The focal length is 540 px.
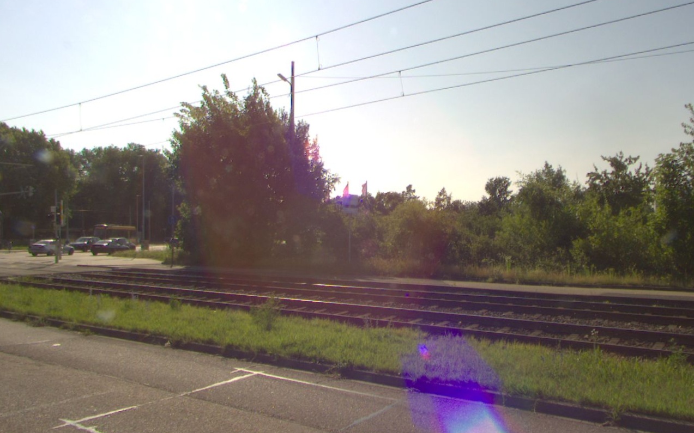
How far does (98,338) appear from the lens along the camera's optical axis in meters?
8.62

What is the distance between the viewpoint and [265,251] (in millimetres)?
32428

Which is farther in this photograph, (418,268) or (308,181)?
(308,181)

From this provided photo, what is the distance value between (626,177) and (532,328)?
30828 millimetres

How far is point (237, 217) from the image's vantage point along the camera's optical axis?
107 ft

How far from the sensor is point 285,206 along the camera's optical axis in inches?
1221

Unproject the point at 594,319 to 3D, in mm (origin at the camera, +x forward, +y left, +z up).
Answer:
(10902, -5191, -2075)

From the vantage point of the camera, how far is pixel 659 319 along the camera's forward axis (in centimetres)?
1019

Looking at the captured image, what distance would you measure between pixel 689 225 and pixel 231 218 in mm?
24957

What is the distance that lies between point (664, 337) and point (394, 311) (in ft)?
17.5

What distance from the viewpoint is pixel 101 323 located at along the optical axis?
31.1ft

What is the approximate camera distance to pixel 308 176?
1223 inches

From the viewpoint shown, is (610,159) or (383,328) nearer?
(383,328)

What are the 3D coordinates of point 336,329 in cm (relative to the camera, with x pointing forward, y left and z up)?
(855, 17, -174)

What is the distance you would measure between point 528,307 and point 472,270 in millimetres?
10212

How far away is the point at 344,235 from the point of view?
2791 cm

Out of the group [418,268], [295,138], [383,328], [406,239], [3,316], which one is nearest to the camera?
[383,328]

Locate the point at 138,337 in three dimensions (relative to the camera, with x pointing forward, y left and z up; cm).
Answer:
(862, 330, -185)

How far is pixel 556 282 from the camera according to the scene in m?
19.6

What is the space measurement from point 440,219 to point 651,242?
9.53 m

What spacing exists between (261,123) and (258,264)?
7539 millimetres

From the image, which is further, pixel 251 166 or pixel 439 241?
pixel 251 166

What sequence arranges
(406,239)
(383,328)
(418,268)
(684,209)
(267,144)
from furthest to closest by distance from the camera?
(267,144) → (406,239) → (418,268) → (684,209) → (383,328)
